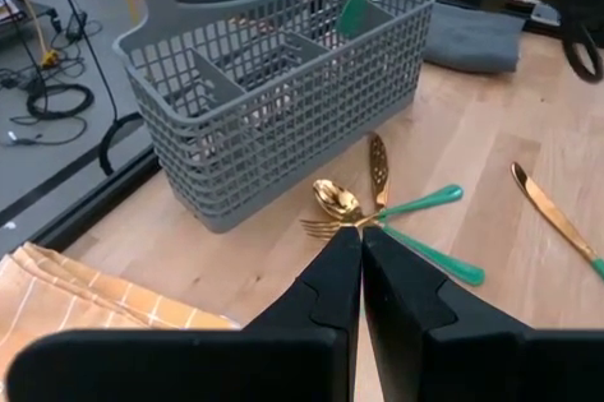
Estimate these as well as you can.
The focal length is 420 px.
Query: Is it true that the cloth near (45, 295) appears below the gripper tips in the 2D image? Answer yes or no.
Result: Yes.
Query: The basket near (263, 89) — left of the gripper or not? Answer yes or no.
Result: Yes
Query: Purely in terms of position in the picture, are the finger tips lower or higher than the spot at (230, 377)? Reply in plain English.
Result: The finger tips are higher in the picture.
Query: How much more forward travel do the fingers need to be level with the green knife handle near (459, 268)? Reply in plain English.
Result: I'd say 208mm.
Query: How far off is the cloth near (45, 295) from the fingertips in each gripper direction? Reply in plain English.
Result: Estimate: 212mm left, 126mm down and 150mm forward.
